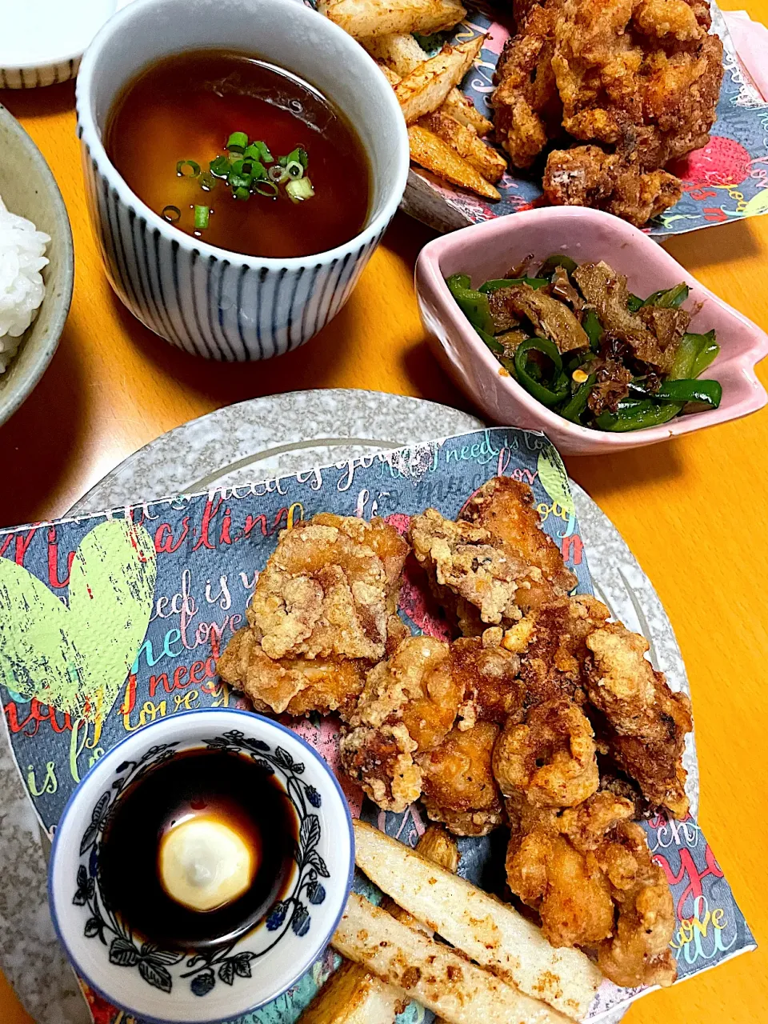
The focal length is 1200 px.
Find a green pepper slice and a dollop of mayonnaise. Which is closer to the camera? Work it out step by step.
Green pepper slice: pixel (637, 416), depth ~ 39.5 cm
Dollop of mayonnaise: pixel (205, 864), depth ~ 31.6 cm
Comparison: 31.6 < 39.5
Closer: dollop of mayonnaise
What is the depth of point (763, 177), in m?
0.451
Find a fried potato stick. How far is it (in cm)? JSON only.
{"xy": [446, 162], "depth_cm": 40.7}
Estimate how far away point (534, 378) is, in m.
0.394
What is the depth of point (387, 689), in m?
0.323
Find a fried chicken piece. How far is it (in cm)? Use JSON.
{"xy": [595, 886], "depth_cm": 31.8}
